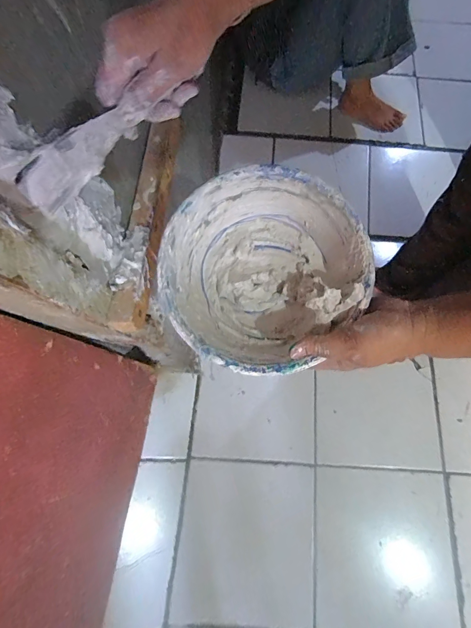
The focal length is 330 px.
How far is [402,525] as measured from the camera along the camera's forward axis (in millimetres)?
780

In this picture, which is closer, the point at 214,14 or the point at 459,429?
the point at 214,14

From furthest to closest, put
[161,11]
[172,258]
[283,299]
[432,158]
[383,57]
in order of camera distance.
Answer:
1. [432,158]
2. [383,57]
3. [283,299]
4. [172,258]
5. [161,11]

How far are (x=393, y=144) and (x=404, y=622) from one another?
1.214m

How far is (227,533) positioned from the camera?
0.839m

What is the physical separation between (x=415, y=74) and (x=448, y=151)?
366 mm

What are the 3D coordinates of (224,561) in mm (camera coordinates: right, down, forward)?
(-14, 533, 823)

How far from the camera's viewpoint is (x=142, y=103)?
0.259m

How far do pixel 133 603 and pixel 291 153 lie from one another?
1.165m

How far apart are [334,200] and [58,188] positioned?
23.9cm

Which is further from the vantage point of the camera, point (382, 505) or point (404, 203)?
point (404, 203)

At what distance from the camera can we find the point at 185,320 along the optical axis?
1.054ft

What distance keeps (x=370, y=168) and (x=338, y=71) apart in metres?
0.344

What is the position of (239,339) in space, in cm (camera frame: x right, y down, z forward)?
(0.7, 2.0, 35.4)

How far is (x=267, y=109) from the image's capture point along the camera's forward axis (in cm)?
104.0

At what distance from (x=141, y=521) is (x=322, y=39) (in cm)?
137.0

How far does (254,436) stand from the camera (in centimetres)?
86.1

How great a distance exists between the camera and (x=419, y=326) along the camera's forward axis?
0.890 feet

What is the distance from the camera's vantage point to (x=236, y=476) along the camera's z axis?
0.873 metres

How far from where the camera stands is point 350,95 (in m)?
0.933

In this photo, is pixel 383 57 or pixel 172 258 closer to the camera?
pixel 172 258

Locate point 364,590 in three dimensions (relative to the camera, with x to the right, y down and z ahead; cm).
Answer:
(28.6, 57.9, 76.9)

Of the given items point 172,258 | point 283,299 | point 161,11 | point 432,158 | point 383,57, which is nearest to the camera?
point 161,11
